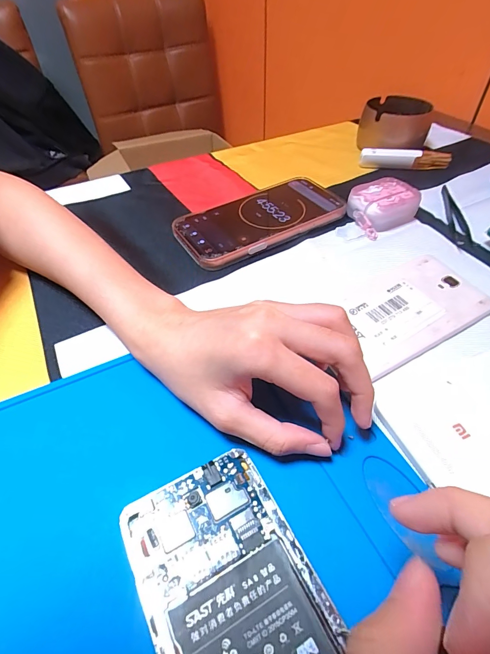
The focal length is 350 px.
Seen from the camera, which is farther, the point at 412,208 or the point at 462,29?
the point at 462,29

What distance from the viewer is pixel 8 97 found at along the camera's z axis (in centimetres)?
100.8

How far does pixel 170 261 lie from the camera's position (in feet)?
1.055

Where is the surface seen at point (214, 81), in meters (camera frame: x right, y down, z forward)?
(-0.099, -0.785, 1.120)

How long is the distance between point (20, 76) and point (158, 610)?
1388 millimetres

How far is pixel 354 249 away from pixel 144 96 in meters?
1.095

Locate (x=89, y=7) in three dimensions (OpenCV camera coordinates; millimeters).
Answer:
(-413, -847, 931)

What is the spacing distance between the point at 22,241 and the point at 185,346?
0.600ft

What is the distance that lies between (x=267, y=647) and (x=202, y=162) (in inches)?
18.55

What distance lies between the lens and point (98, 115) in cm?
106.9

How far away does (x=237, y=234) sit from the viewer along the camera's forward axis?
32.6cm

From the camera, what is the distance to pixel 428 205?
0.371 metres

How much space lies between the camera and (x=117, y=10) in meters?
0.946

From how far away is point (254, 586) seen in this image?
15.2 cm

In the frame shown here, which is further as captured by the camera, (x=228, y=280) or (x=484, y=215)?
(x=484, y=215)

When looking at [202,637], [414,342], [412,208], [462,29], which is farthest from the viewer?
[462,29]

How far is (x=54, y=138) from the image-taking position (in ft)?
3.729

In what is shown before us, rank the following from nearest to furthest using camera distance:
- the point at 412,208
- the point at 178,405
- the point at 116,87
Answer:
the point at 178,405, the point at 412,208, the point at 116,87

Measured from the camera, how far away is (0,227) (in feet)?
0.942

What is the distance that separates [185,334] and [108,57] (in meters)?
1.176

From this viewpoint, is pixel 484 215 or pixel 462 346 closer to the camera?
pixel 462 346

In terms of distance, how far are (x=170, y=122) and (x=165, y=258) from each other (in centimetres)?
103.3

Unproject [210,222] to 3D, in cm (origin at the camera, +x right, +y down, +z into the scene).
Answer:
(-3.4, -10.4, 34.5)
